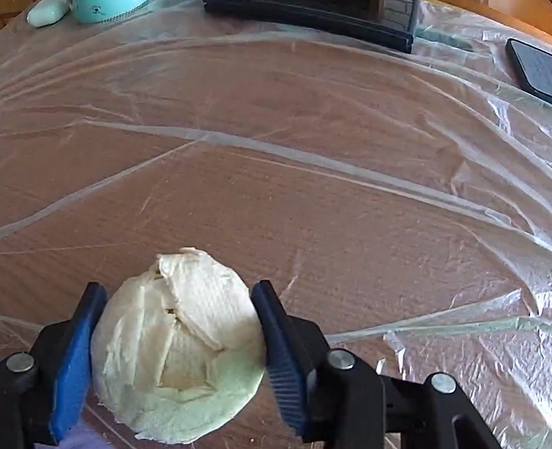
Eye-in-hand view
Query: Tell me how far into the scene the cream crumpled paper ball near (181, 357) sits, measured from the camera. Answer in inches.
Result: 3.5in
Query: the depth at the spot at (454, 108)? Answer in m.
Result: 0.185m
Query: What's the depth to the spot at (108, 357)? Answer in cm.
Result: 8.2cm
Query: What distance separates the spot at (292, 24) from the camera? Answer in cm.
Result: 22.5cm
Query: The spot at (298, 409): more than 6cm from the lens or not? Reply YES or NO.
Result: YES
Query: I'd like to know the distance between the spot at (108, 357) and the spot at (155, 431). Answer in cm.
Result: 2.6cm
